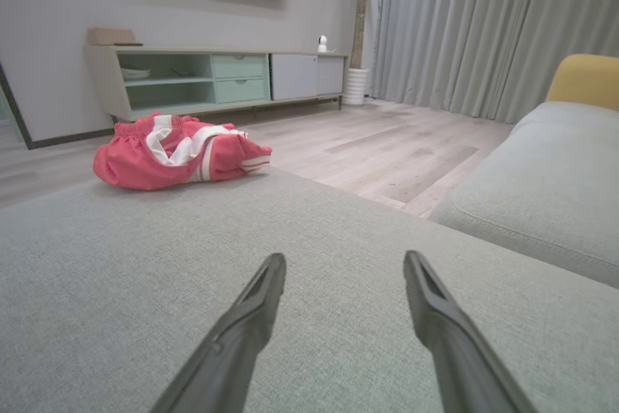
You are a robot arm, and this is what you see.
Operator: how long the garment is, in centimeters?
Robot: Estimated 20.4cm.
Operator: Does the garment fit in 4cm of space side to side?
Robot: no
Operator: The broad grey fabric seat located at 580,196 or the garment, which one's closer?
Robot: It looks like the garment is nearer.
